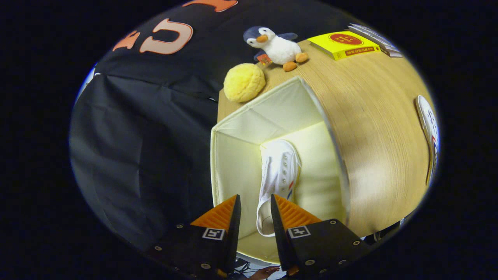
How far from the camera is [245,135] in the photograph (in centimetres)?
27.8

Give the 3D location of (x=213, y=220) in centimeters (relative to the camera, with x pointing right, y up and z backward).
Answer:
(-3.5, -7.6, -8.9)

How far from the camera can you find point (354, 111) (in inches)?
8.24

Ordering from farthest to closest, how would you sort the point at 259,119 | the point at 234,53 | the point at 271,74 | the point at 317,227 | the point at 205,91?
the point at 205,91, the point at 234,53, the point at 271,74, the point at 259,119, the point at 317,227

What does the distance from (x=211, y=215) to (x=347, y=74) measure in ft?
1.438

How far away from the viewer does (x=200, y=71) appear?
2.144 ft

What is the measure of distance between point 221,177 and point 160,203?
74.1 centimetres

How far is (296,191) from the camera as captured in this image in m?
0.257

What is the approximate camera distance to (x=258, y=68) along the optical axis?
361 mm

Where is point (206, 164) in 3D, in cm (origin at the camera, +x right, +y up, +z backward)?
(-36.2, -16.9, -92.8)

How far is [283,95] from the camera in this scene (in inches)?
6.88

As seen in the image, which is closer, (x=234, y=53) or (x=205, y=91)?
(x=234, y=53)

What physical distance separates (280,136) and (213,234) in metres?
0.272

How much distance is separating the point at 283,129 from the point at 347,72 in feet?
0.911

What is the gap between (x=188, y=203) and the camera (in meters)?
0.742

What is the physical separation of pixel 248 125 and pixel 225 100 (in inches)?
16.68

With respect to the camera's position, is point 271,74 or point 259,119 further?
point 271,74

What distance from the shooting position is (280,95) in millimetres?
175

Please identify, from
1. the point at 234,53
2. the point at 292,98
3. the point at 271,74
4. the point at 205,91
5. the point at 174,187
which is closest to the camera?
the point at 292,98

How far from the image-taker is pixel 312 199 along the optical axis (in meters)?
0.228

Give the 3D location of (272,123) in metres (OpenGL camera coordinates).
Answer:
(0.037, 0.049, -0.246)

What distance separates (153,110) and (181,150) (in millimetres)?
399

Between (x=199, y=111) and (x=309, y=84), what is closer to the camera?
(x=309, y=84)
